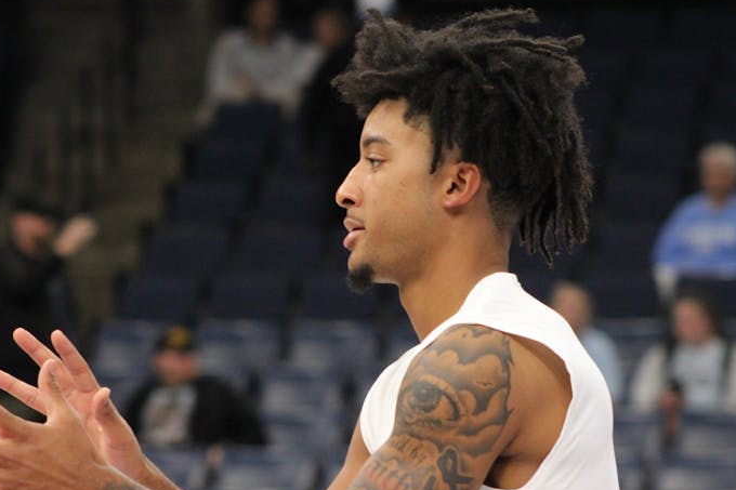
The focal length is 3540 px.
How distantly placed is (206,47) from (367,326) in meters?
8.92

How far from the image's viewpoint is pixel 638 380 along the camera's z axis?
54.3ft

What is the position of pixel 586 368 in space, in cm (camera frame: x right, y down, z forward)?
(29, 16, 470)

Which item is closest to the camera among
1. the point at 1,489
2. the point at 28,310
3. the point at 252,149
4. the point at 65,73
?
the point at 1,489

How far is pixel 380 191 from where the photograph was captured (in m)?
4.93

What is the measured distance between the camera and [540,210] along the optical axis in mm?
5093

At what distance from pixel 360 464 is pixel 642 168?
15600 mm

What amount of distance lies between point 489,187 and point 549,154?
98 millimetres

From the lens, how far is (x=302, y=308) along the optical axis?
62.2 feet

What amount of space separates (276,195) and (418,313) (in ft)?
51.2

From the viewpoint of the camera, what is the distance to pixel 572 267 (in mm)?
18917

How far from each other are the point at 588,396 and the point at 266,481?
34.9ft

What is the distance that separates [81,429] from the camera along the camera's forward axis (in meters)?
4.45

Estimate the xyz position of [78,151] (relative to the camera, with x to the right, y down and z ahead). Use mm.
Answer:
(-2056, -661, 25125)

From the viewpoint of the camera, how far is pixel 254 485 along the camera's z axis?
1529 cm

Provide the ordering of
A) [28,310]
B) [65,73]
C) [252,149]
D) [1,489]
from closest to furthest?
[1,489]
[28,310]
[252,149]
[65,73]

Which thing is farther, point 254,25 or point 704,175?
point 254,25

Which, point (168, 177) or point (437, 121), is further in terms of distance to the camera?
point (168, 177)

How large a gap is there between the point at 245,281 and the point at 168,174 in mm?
5787

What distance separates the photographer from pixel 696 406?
1631 cm

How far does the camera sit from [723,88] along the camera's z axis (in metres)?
21.7

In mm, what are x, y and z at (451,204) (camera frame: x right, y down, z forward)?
(116, -56, 4908)
